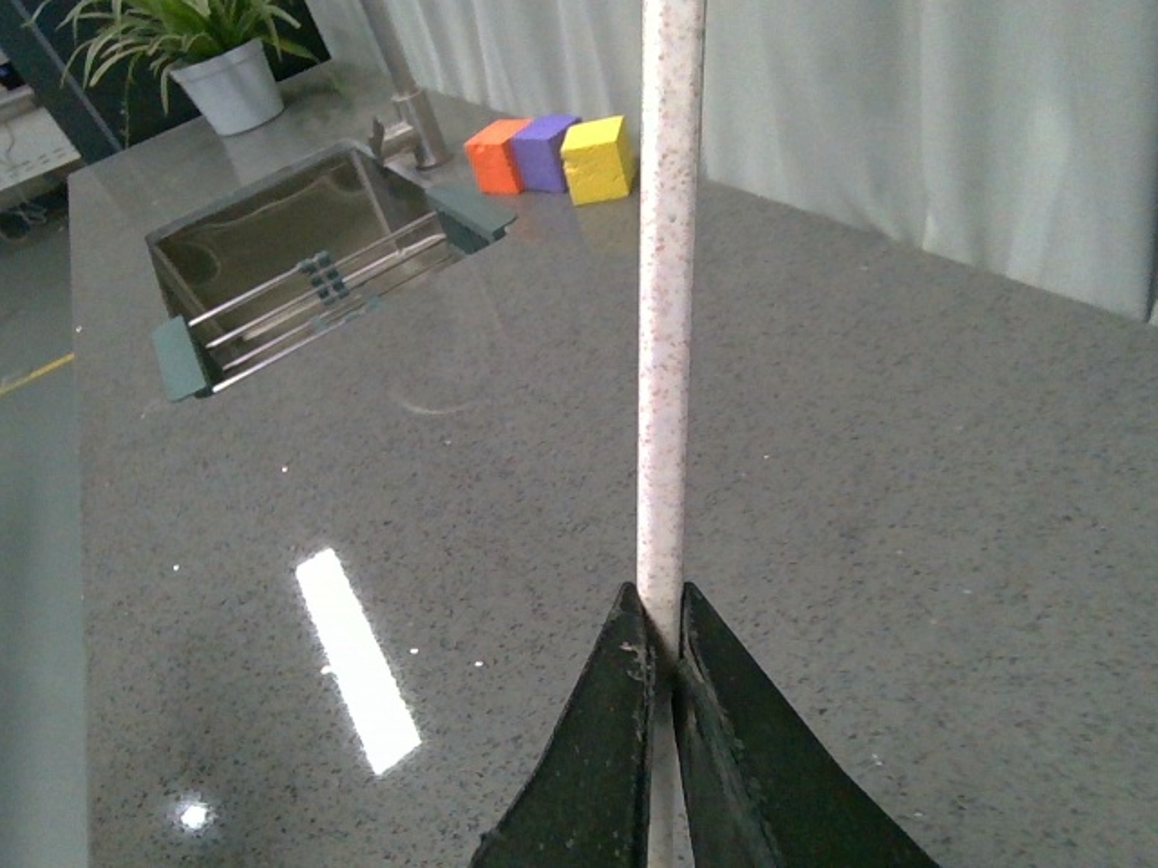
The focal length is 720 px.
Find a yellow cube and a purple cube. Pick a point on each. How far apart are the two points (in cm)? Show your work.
Yellow cube: at (597, 152), depth: about 70.9 cm
Purple cube: at (536, 143), depth: about 75.6 cm
Difference across the image: about 7.0 cm
Depth difference = 75.6 - 70.9 = 4.7 cm
Straight-line distance = sqrt(difference across the image^2 + depth difference^2) = sqrt(7.0^2 + 4.7^2) = 8.4 cm
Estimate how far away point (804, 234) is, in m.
0.597
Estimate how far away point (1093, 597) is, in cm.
31.4
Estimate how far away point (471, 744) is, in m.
0.345
